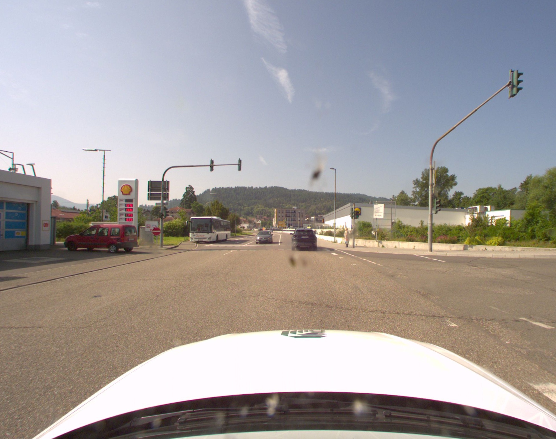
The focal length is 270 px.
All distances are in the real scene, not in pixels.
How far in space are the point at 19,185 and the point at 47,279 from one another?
11.1 metres

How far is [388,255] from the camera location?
48.4 feet

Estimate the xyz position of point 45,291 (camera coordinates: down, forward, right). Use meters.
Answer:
(1.83, 7.41, -5.91)

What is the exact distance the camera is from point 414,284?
7226mm

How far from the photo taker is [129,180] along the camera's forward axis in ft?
70.4

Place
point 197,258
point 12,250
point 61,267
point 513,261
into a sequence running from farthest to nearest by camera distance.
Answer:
1. point 12,250
2. point 197,258
3. point 61,267
4. point 513,261

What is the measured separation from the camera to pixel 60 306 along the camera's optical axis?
590 cm

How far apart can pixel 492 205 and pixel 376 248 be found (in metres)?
64.6

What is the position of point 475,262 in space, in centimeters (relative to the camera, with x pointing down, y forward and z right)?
(176, 1041, 809)

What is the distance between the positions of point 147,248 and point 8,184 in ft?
26.1

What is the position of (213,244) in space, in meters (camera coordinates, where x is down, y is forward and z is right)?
(2.64, 29.17, -6.63)

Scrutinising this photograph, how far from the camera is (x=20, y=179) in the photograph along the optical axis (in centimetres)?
1654

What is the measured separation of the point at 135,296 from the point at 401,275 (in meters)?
7.78

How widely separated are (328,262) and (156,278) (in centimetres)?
723

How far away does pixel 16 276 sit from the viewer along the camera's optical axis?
9630 millimetres

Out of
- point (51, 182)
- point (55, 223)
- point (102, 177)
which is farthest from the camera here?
point (102, 177)

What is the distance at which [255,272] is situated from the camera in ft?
32.3

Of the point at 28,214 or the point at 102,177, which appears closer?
the point at 28,214

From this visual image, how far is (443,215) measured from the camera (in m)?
67.7

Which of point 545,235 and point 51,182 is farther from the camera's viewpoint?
point 545,235

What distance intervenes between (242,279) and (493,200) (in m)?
88.3

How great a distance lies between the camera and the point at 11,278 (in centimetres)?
934
